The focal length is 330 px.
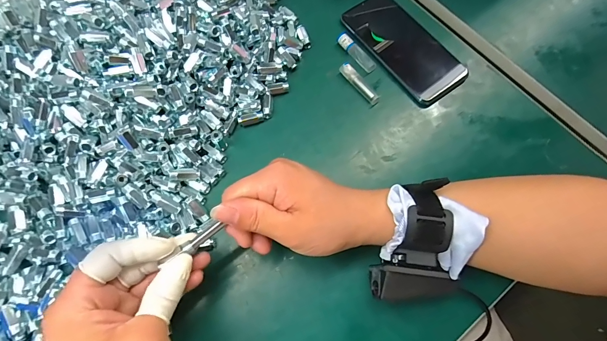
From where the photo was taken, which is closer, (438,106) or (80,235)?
(80,235)

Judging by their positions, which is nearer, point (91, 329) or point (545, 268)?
point (91, 329)

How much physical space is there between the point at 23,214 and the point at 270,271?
237mm

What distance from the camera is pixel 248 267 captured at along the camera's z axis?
305 millimetres

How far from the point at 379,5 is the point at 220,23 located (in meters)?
0.20

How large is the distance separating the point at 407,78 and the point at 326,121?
109 mm

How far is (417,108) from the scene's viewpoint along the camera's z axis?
36.4 cm

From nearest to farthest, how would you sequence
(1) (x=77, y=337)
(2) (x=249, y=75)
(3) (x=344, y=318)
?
(1) (x=77, y=337) → (3) (x=344, y=318) → (2) (x=249, y=75)

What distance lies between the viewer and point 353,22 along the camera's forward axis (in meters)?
0.40

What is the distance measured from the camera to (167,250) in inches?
9.24

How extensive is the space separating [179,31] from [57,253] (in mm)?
242

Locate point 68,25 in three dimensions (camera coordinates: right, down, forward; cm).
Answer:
(-22.8, -14.1, 31.7)

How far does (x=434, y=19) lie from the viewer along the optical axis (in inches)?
15.94

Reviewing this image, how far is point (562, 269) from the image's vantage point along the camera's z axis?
0.841ft

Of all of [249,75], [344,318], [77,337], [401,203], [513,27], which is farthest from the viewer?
[513,27]

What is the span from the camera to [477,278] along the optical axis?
28.7 centimetres

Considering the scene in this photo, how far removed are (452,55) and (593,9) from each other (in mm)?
211

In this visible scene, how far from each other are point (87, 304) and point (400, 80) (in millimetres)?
353

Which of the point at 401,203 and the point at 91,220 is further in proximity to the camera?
the point at 91,220

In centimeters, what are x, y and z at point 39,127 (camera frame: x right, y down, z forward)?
(-25.2, -4.1, 31.1)

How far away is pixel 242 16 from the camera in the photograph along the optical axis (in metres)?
0.37

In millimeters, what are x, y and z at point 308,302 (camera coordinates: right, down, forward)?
(4, 119, 293)

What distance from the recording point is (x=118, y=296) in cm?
22.5
